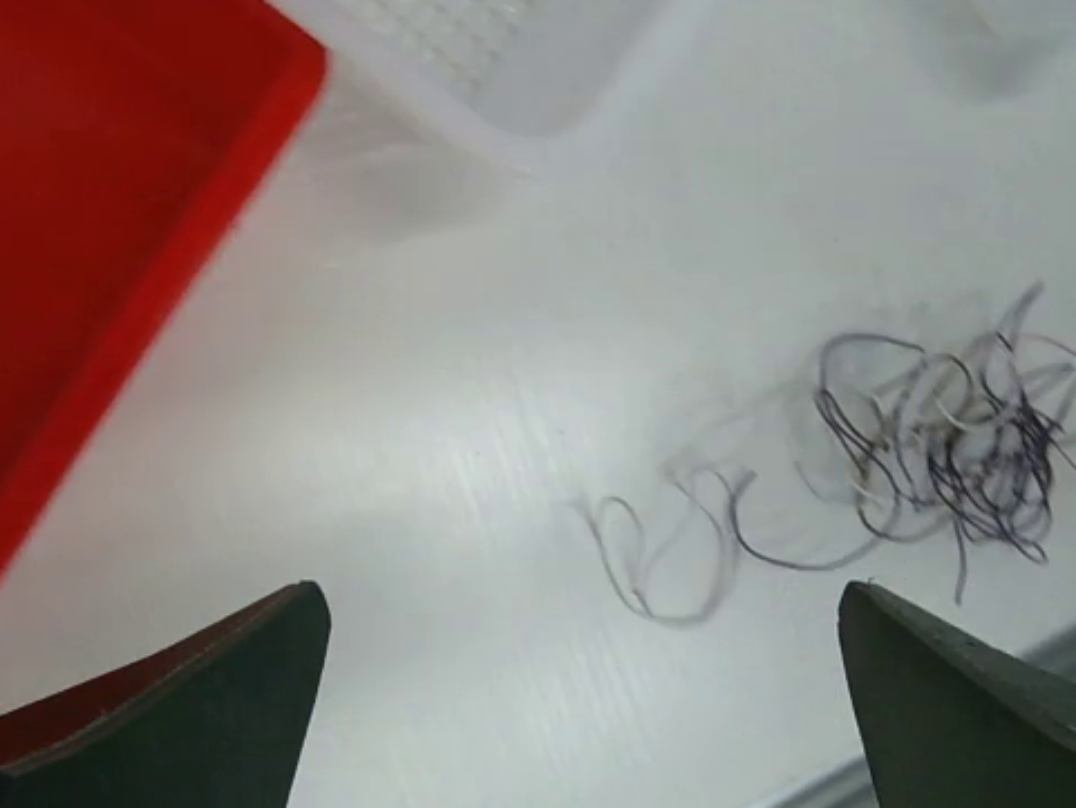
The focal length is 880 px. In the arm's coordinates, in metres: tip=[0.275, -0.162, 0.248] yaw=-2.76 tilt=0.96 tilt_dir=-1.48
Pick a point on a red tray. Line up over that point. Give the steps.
Red tray: pixel (79, 108)
Where the gripper would land: (378, 551)
Error right in the image ~ -0.112 m
Error up in the image ~ 0.164 m
Image right, in the arm's axes = (cos(yaw), sin(yaw)) = (cos(-2.76), sin(-2.76)) = (-0.928, -0.372)
Image up, in the arm's axes = (-sin(yaw), cos(yaw)) = (0.372, -0.928)
Move = error right * image right + error up * image up = -0.112 * (-0.928, -0.372) + 0.164 * (0.372, -0.928) = (0.165, -0.111) m
Target = tip + move = (0.275, -0.162) + (0.165, -0.111) = (0.440, -0.273) m
Distance to move = sqrt(0.165**2 + (-0.111)**2) = 0.199 m
Already lined up (within 0.02 m)? 0.199 >= 0.02, so no
